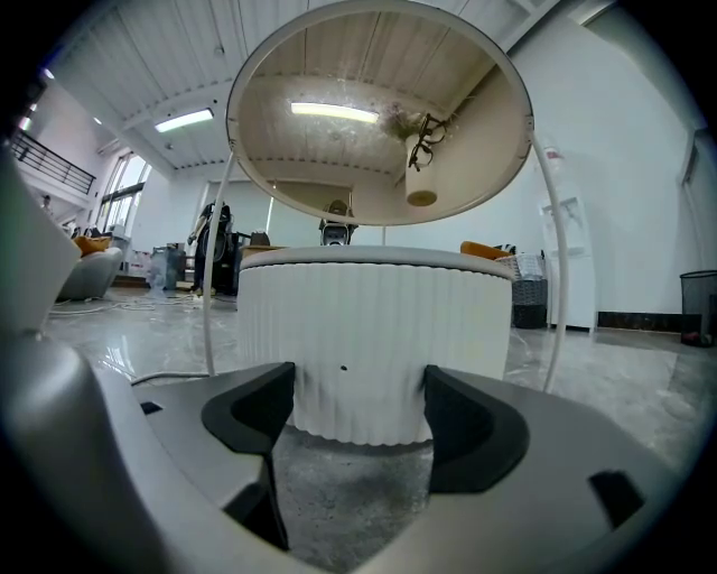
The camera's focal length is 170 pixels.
Operator: How far away does the spot at (230, 170) sit from the point where this was shot (m)?
Robot: 0.234
Operator: the camera and the spot at (251, 190) more than 7.1 m apart?
Robot: no
Operator: does the camera sit more than 0.15 m from the spot at (474, 168)
Robot: yes
Operator: If you measured straight from the spot at (436, 192) to the spot at (251, 190) with a ruler, what would you get (m)?
Robot: 4.211
Operator: Could you estimate how far the spot at (436, 192) is from the camera (m)?
Robot: 0.402
Operator: How far from the camera would you say the spot at (466, 247) is (m)?
Robot: 1.009
